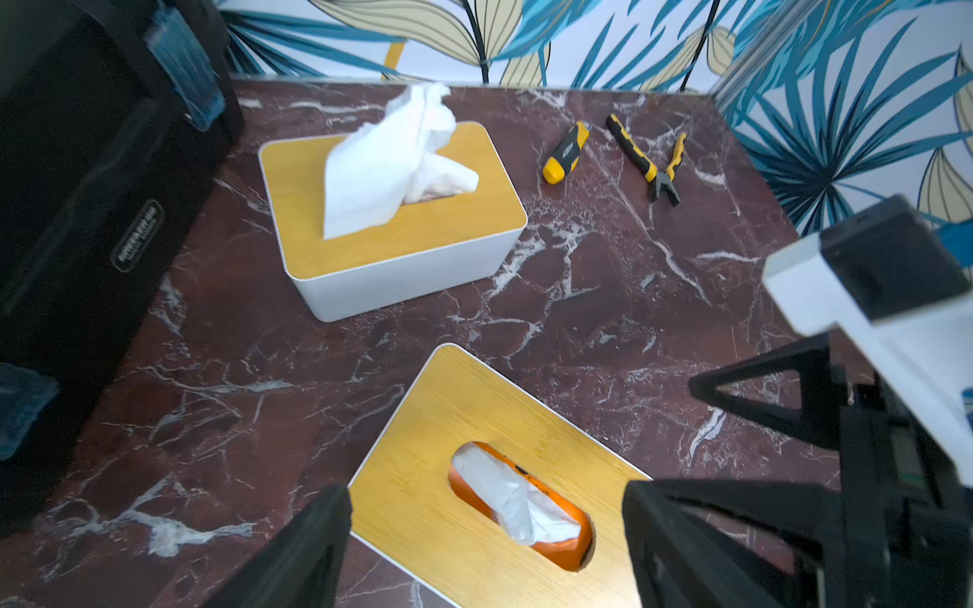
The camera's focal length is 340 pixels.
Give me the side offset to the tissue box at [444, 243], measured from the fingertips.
3.6 cm to the left
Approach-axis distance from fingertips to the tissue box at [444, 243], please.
22.1 cm
